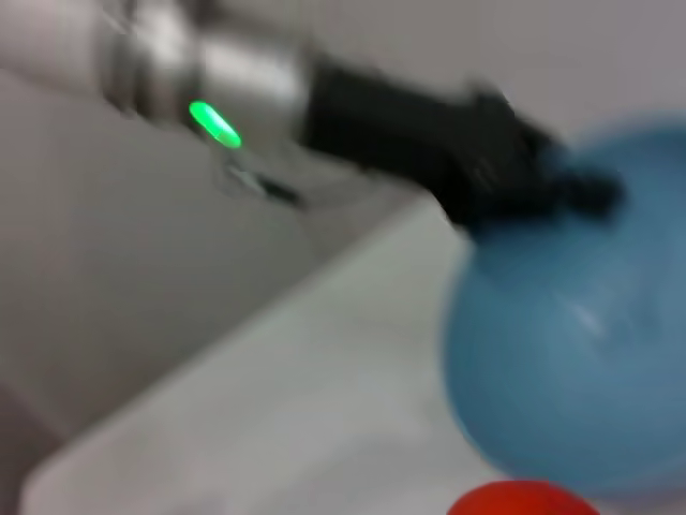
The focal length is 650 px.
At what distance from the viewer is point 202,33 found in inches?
12.37

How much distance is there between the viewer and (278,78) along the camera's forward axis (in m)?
0.31

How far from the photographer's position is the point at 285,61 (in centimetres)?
31.5

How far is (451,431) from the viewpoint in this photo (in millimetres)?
428

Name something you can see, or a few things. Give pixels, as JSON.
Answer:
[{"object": "blue bowl", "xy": [579, 323]}]

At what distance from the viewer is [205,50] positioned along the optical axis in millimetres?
314

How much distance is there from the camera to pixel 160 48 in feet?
1.02
